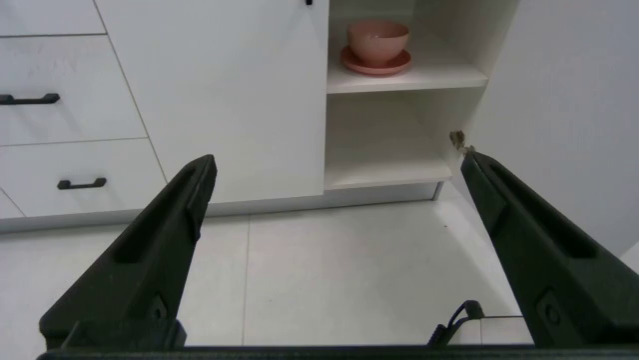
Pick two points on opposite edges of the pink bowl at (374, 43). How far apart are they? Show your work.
Actual size: about 12.9 cm
Opposite edges: (348, 43), (405, 43)
Size in the image = 405 - 348 = 57 px
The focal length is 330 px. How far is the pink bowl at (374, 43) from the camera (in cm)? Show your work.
Distance from the camera = focal length * actual size / size in the image = 330 * 12.9 / 57 = 74.7 cm
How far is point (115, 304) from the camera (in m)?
0.065
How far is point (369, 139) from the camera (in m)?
1.024
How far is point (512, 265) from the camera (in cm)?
9.9
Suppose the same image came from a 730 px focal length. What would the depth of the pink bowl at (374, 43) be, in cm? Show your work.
Distance from the camera = focal length * actual size / size in the image = 730 * 12.9 / 57 = 165.2 cm
